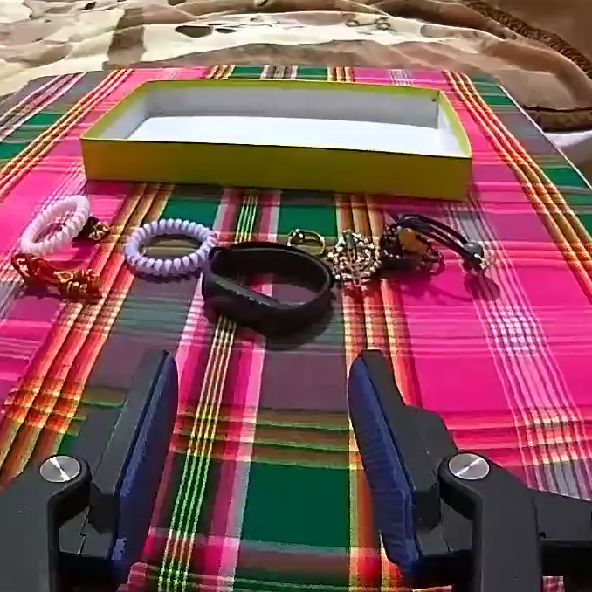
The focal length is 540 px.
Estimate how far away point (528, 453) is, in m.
0.184
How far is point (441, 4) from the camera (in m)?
1.152
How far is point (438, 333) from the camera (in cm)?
24.9
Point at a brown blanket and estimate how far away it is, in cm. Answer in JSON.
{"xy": [580, 52], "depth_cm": 84.2}
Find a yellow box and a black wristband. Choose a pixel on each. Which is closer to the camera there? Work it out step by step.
Yellow box: pixel (352, 123), depth ≈ 47.4 cm
Black wristband: pixel (230, 265), depth ≈ 28.7 cm
Comparison: 28.7 < 47.4
Closer to the camera: black wristband
